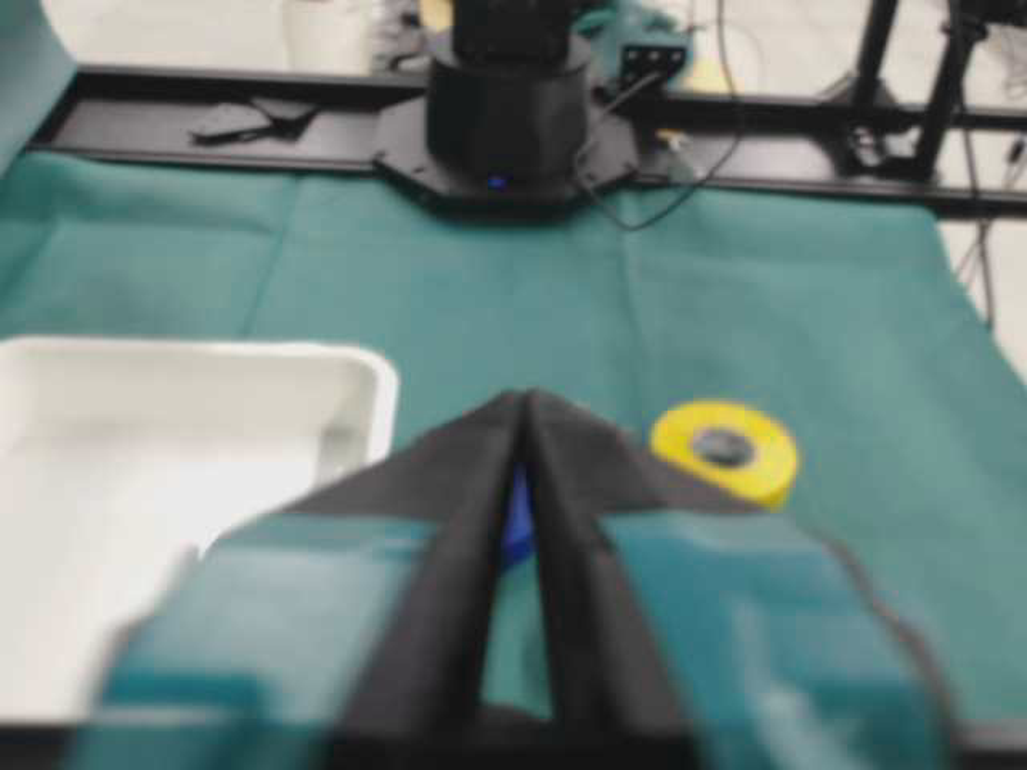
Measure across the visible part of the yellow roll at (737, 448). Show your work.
Physical size ~ 7.4 cm
Edge pixels: (666, 413), (795, 477)
Size in the image = sqrt((795 - 666)**2 + (477 - 413)**2) = 144 px
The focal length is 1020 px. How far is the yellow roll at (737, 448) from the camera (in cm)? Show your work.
Depth = focal length * physical size / size in the image = 1020 * 7.4 / 144 = 52.4 cm
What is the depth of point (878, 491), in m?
0.537
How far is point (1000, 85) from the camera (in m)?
1.426
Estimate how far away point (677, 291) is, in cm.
68.9
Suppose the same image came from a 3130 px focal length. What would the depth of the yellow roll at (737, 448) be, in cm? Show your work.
Depth = focal length * physical size / size in the image = 3130 * 7.4 / 144 = 160.8 cm
